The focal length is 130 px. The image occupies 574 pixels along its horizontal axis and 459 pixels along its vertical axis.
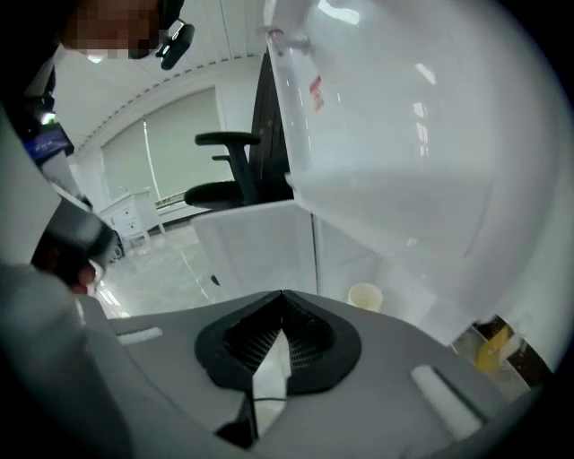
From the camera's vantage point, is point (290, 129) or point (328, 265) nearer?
point (290, 129)

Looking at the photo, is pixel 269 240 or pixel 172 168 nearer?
pixel 269 240

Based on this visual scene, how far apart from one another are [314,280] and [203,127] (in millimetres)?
2871

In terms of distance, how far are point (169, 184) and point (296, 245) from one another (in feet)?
9.948

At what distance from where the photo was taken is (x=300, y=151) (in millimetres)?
192

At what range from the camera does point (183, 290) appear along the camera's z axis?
0.637 metres

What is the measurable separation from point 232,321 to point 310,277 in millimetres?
273

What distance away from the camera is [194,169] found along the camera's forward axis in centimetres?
212.0

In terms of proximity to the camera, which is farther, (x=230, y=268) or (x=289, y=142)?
(x=230, y=268)

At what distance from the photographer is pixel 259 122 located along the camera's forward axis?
971 mm

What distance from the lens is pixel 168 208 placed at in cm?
212.4

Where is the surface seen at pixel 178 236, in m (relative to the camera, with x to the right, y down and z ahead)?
(-1.484, 0.167, 1.596)

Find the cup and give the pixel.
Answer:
(364, 295)

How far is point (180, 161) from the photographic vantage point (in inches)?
79.13

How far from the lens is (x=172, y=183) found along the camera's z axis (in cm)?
210.8

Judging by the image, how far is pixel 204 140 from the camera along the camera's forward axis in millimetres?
380

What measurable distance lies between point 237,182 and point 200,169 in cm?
231.7

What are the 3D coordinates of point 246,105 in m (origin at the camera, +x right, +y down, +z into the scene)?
(-0.653, -1.951, 1.759)
